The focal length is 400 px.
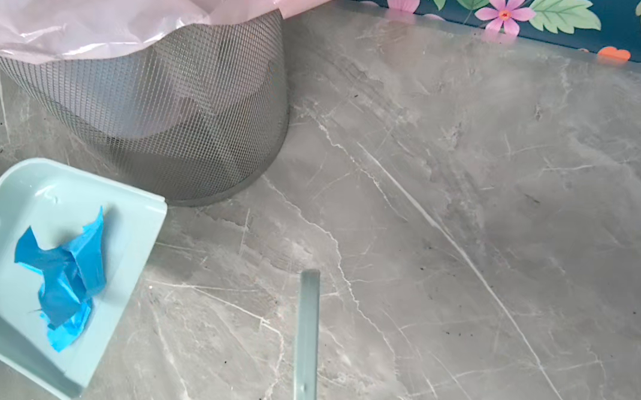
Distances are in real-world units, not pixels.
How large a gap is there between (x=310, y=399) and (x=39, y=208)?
264 mm

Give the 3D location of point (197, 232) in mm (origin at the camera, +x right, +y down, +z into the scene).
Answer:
(-132, 33, 423)

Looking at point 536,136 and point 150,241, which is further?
point 536,136

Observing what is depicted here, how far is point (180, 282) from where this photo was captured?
15.74 inches

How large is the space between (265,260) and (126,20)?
0.814 ft

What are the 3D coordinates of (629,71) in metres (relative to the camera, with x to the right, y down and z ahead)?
(0.336, -0.129, 0.481)

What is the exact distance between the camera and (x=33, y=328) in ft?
0.816

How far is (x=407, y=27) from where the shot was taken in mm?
528

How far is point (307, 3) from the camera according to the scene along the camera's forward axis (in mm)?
273

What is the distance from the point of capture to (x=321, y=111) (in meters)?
0.482

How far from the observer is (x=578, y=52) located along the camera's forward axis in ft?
1.664

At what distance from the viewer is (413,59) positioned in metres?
0.506

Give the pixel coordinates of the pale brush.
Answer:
(309, 330)

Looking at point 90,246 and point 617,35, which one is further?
point 617,35

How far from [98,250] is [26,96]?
39.4cm

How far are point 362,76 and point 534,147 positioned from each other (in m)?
0.201

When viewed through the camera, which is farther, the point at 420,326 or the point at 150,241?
the point at 420,326

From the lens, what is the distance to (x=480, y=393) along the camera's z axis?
34.6 cm
